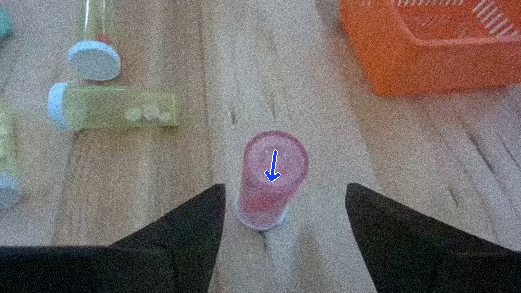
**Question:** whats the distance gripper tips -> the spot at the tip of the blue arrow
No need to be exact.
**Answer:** 2 cm

